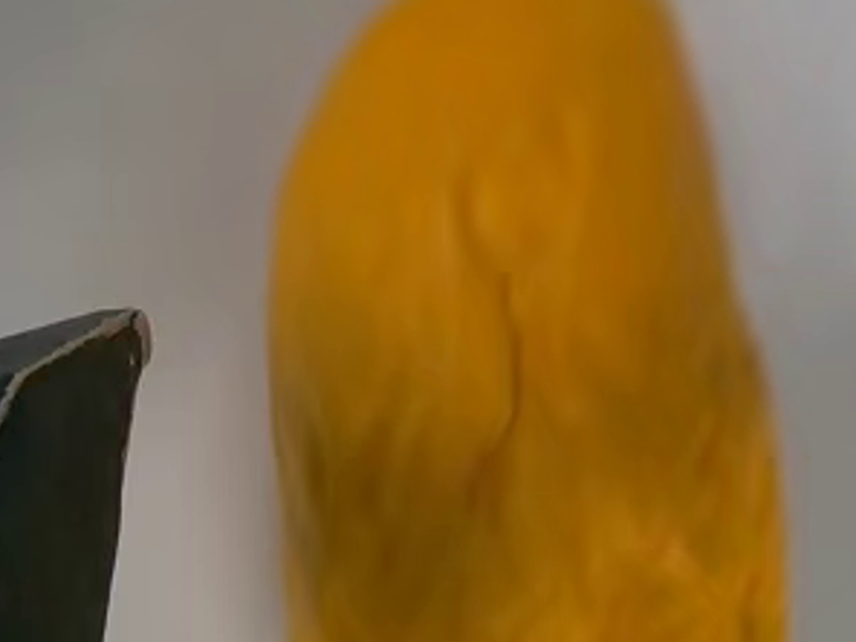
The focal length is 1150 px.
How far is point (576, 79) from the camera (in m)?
0.11
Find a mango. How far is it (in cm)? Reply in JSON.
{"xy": [516, 458], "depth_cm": 10.3}
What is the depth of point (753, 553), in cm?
11.0
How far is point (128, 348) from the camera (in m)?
0.09
